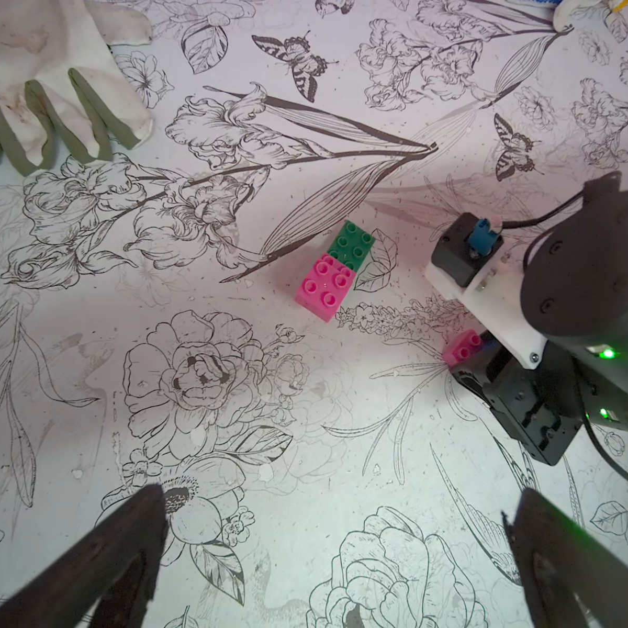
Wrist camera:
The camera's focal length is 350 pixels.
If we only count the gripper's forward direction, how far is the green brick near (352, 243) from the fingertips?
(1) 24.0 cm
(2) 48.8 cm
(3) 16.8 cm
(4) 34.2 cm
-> 1
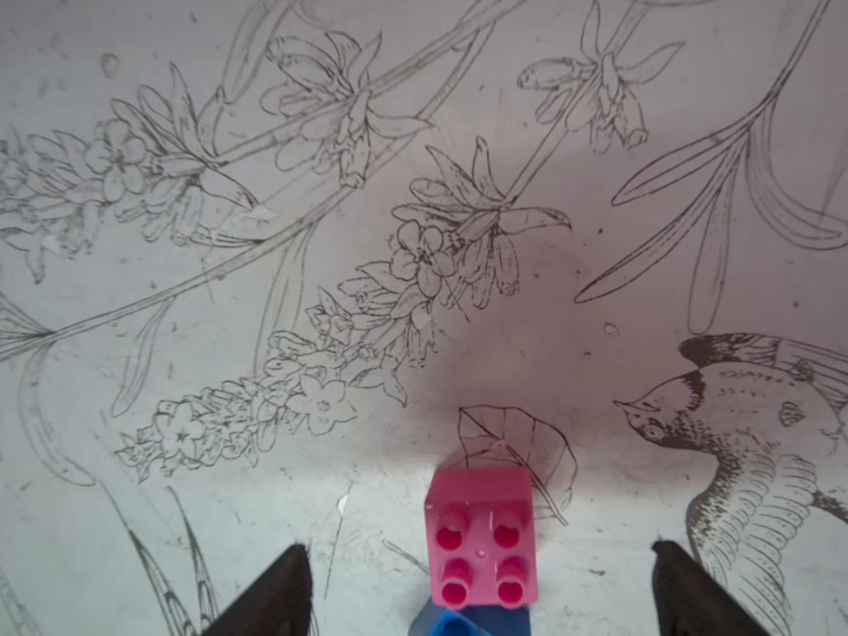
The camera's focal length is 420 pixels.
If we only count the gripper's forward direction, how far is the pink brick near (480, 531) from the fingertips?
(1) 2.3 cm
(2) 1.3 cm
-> 1
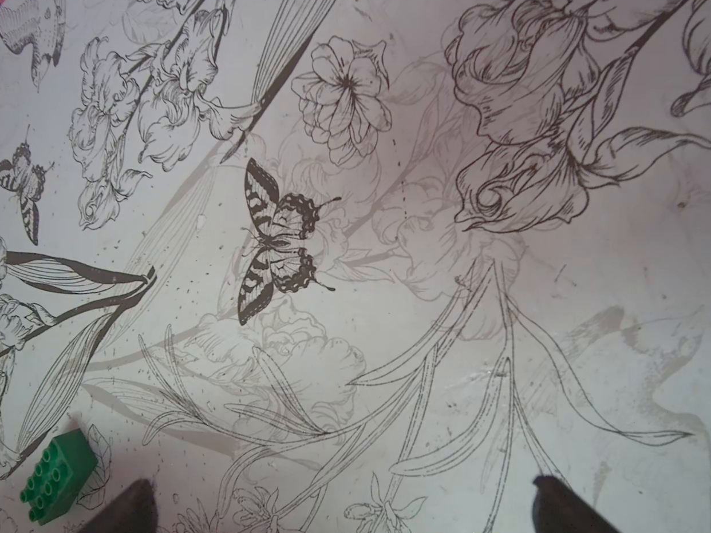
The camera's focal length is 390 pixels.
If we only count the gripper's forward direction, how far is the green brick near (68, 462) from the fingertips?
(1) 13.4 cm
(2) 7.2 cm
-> 1
